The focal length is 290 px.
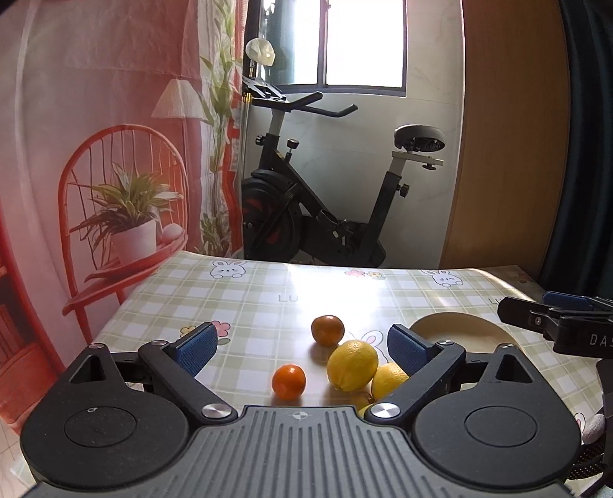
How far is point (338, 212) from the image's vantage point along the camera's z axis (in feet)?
4.792

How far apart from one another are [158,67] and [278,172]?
75.1cm

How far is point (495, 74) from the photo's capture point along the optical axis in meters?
0.481

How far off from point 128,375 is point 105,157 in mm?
596

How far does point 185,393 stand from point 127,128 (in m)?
0.672

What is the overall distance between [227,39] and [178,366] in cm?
114.0

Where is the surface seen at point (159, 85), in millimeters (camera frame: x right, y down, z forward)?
(-365, -446, 572)

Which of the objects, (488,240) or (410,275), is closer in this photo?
(410,275)

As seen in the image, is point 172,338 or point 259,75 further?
point 259,75

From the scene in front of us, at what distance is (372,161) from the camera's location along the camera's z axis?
50.91 inches

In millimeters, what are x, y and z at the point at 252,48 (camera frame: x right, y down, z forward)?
(-289, -1222, 1322)

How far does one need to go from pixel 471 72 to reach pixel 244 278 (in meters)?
0.734

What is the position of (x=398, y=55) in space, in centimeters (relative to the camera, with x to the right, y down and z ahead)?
(49.6, -104.7, 113.9)

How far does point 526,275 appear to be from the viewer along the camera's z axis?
0.570 metres

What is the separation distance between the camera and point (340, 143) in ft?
4.339

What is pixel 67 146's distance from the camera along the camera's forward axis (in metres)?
0.382

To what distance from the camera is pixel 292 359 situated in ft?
1.137

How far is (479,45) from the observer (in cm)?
46.7

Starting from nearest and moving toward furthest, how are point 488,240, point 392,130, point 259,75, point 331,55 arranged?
point 488,240, point 392,130, point 331,55, point 259,75

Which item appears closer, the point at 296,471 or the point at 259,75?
the point at 296,471

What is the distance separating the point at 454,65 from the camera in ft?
3.103

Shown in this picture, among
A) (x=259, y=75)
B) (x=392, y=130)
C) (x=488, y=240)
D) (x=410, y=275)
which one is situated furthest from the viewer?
(x=259, y=75)

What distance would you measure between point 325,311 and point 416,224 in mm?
1092
